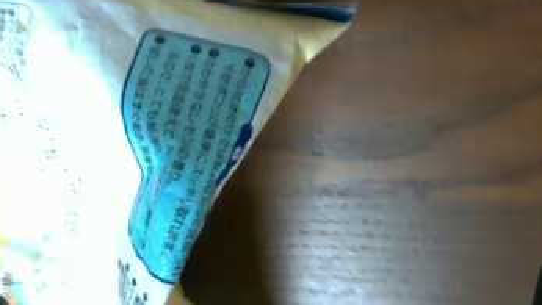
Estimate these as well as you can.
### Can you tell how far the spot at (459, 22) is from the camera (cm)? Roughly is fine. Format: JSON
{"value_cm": 16}

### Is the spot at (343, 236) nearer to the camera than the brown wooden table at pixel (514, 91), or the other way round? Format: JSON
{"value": "brown wooden table at pixel (514, 91)"}

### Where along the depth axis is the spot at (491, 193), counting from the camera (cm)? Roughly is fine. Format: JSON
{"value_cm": 17}

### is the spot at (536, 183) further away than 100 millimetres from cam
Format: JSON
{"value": true}

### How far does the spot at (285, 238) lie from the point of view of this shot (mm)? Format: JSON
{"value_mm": 197}

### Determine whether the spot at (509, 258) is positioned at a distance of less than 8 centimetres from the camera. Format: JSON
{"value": false}

